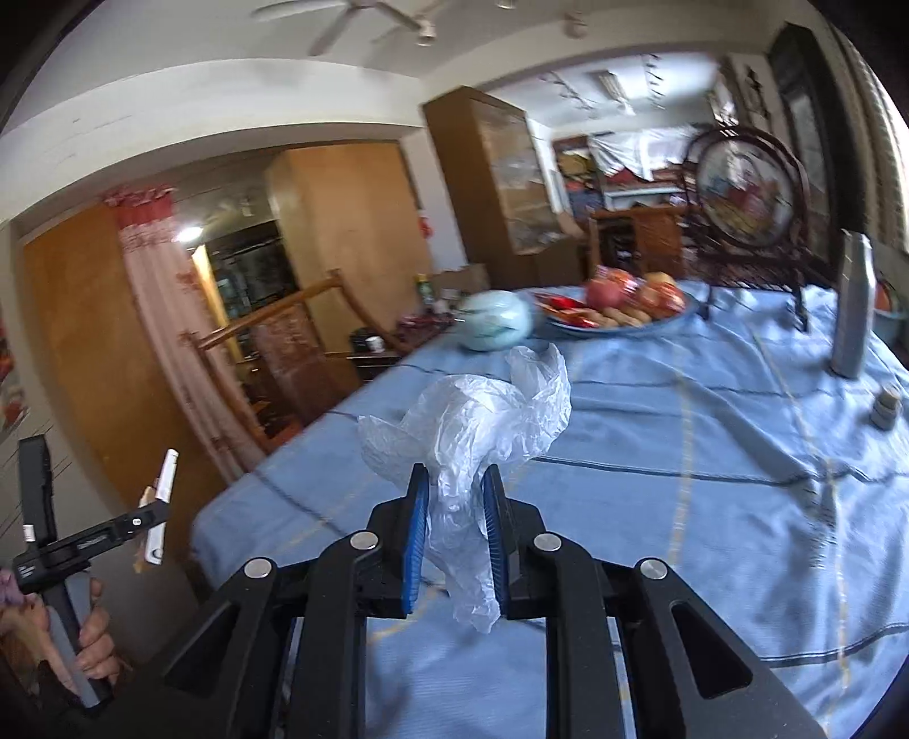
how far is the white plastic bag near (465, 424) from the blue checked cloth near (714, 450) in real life 26.6 centimetres
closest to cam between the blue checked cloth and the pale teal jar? The blue checked cloth
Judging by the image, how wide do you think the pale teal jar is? 13.6 centimetres
